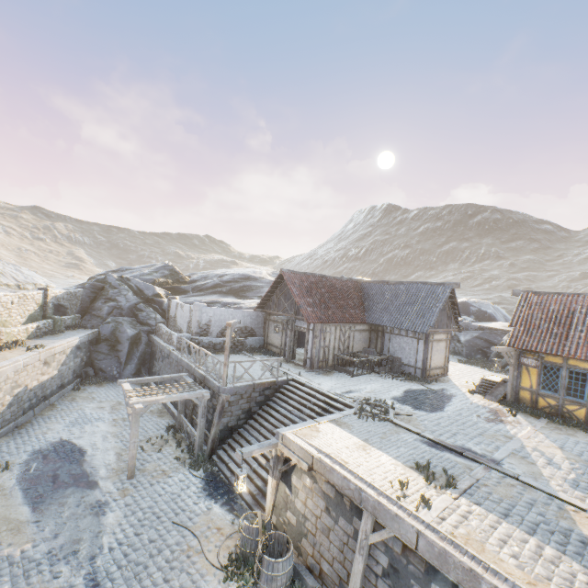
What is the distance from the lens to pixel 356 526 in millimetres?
7348

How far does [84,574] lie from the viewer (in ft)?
25.6

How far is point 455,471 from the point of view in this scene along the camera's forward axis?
332 inches

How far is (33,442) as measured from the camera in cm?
1348

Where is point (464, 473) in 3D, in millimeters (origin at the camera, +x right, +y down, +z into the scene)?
(4864, 5126, 8391)

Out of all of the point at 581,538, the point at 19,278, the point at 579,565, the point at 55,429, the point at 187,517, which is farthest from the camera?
the point at 19,278

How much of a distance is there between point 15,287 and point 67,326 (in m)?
7.15

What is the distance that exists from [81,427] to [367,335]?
17.4m

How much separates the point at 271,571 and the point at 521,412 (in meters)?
12.9

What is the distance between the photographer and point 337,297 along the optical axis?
2055 cm

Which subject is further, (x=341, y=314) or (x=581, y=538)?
(x=341, y=314)

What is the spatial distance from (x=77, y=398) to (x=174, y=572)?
14.8 meters

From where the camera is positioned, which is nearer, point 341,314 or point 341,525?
point 341,525

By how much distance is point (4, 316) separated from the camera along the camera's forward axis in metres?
17.9

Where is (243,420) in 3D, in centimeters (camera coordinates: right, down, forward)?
(-248, 613, 1427)

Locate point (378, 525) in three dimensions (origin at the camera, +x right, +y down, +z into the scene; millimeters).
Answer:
(2005, 5452, 6938)

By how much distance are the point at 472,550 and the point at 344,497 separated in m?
2.97

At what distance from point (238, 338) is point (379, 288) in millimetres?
11043

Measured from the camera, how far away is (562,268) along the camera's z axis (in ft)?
243

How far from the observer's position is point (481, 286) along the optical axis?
71375 millimetres

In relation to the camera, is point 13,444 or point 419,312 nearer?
point 13,444

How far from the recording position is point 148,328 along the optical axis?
24344 millimetres

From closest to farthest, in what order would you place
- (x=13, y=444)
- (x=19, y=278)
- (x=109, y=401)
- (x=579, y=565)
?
(x=579, y=565)
(x=13, y=444)
(x=109, y=401)
(x=19, y=278)
